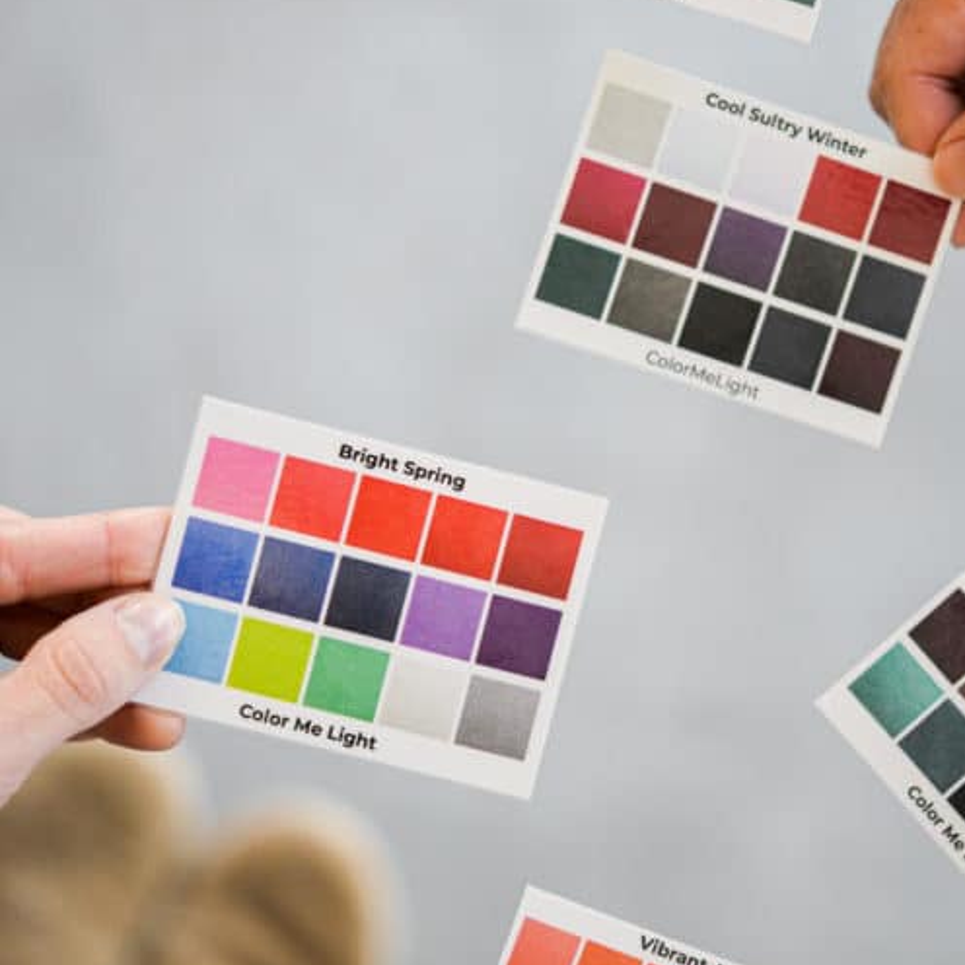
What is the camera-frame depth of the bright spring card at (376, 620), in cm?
88.1
